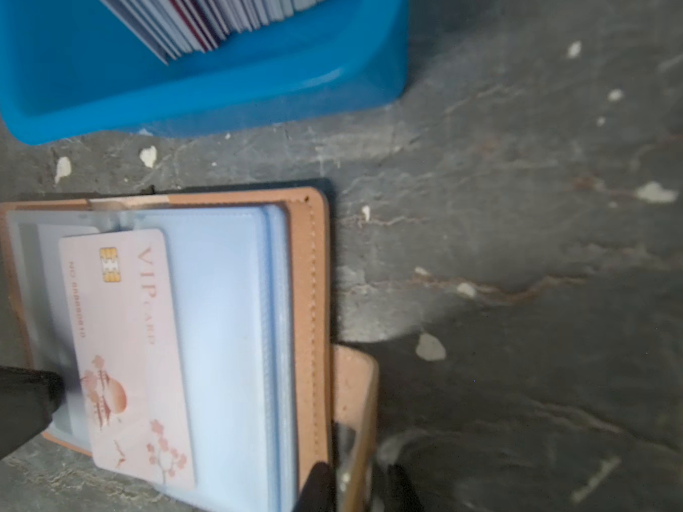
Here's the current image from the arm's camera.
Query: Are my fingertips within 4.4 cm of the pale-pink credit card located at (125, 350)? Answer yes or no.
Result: no
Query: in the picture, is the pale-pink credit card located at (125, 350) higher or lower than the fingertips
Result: higher
